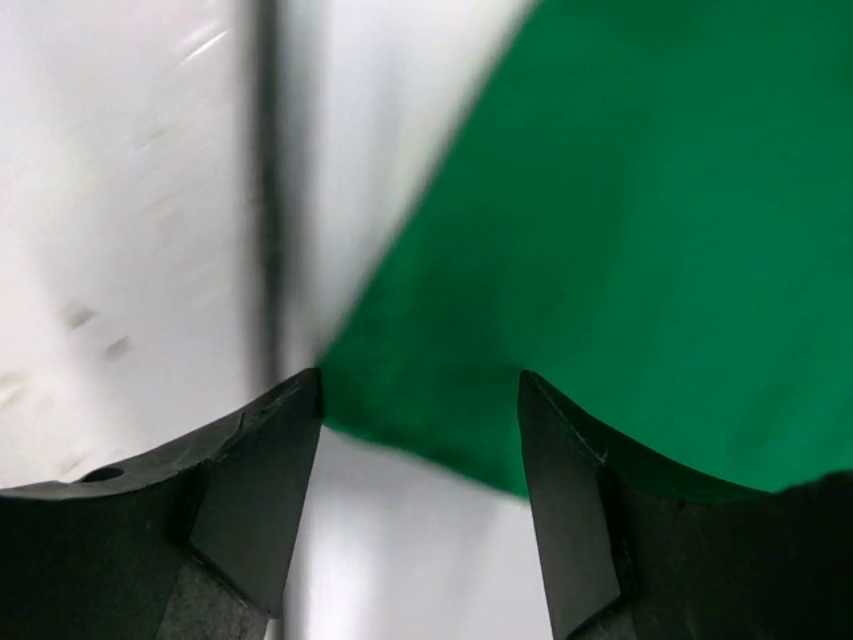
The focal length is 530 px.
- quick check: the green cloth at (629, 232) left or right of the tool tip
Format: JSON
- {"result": "right"}
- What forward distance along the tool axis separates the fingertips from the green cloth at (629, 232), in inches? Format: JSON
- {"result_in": 0.7}
